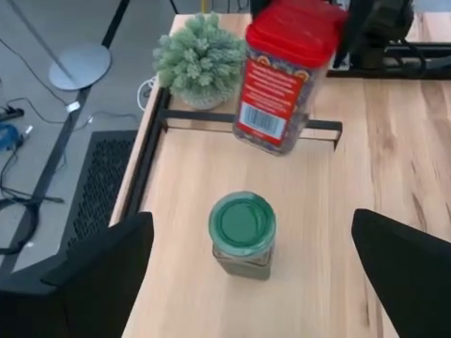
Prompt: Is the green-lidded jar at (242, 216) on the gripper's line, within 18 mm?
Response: Nope.

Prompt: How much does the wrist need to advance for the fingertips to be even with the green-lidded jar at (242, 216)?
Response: ~82 mm.

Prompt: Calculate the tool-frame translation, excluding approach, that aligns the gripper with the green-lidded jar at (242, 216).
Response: Left: 2 mm, down: 41 mm.

